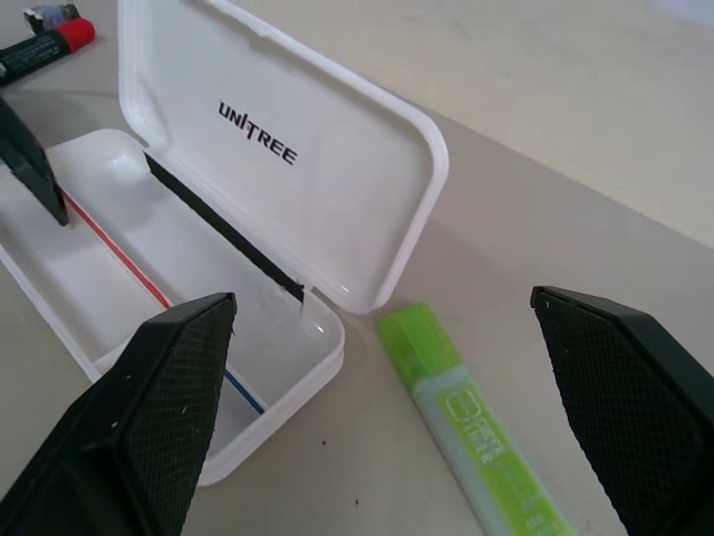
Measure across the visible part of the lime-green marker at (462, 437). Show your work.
Real span ≈ 2.5 cm
Endpoints: (441, 451), (494, 417)
Span in the image = √((494 − 441)² + (451 − 417)²) = 63 px
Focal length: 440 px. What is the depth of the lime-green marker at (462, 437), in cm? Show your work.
Depth = focal length × real span ÷ span in the image = 440 × 2.5 ÷ 63 = 17.5 cm
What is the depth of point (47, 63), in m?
0.325
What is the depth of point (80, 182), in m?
0.248
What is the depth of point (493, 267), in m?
0.238
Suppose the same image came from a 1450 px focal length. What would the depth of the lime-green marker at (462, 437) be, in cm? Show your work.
Depth = focal length × real span ÷ span in the image = 1450 × 2.5 ÷ 63 = 57.5 cm
